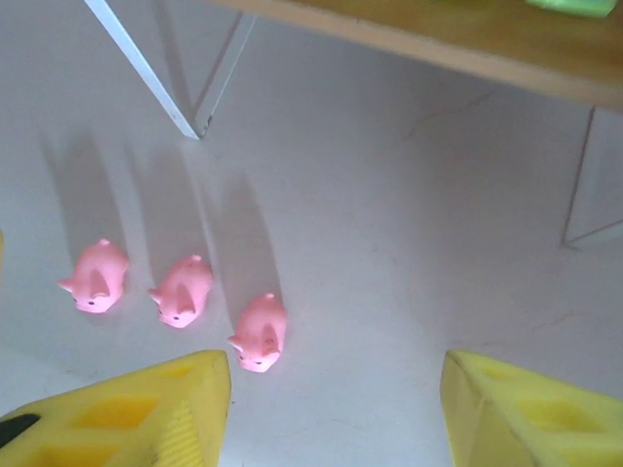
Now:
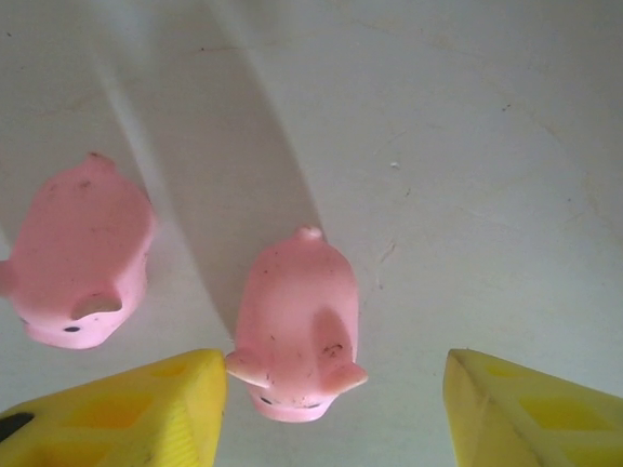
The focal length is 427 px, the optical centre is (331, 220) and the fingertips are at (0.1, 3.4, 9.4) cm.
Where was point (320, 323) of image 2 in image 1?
[266, 330]
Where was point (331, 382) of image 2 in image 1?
[265, 352]
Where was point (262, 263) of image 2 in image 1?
[248, 304]
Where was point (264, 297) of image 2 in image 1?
[246, 317]
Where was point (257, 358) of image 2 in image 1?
[240, 339]
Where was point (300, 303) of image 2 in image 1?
[259, 321]
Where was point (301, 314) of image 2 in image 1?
[259, 325]
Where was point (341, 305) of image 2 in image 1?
[275, 324]
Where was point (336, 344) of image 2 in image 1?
[271, 339]
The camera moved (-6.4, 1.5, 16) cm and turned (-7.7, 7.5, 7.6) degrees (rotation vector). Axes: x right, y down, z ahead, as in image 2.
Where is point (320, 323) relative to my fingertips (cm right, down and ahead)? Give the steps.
Same point in image 1: (266, 330)
Lens distortion: small
Corrected for the turn = (266, 330) rotated by (7.7, -7.5, -7.6) degrees = (221, 284)
Parallax in x = 221 − 320 = -99 px
Pixels from centre = 221 − 331 = -110 px
Depth = (focal length × move right − pixels from centre × move ahead) / parallax = (427 × (-6.4) − (-110) × 16) / (-99) = (-2732.8 − (-1760)) / (-99) = -972.8 / (-99) = 9.8 cm
Right of the camera = (x − centre x) × depth / focal length = (320 − 331) × 9.8 / 427 = -0.3 cm
Down from the camera = (y − centre y) × depth / focal length = (323 − 220) × 9.8 / 427 = 2.4 cm
Offset = (right, down, depth) − fingertips = (-0.3, 2.4, 9.8) − (0.1, 3.4, 9.4) = (-0.4, -1.0, 0.4) cm
Would the fingertips close on that exact spot? maybe
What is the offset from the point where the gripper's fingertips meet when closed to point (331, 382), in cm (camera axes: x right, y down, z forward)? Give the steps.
Same point in image 1: (265, 352)
Lens distortion: small
Corrected for the turn = (265, 352) rotated by (7.7, -7.5, -7.6) degrees = (224, 305)
Parallax in x = 224 − 331 = -107 px
Pixels from centre = 224 − 331 = -107 px
Depth = (focal length × move right − pixels from centre × move ahead) / parallax = (427 × (-6.4) − (-107) × 16) / (-107) = (-2732.8 − (-1712)) / (-107) = -1020.8 / (-107) = 9.5 cm
Right of the camera = (x − centre x) × depth / focal length = (331 − 331) × 9.5 / 427 = 0.0 cm
Down from the camera = (y − centre y) × depth / focal length = (382 − 220) × 9.5 / 427 = 3.6 cm
Offset = (right, down, depth) − fingertips = (0.0, 3.6, 9.5) − (0.1, 3.4, 9.4) = (-0.1, 0.2, 0.1) cm
Would the fingertips close on that exact spot? yes
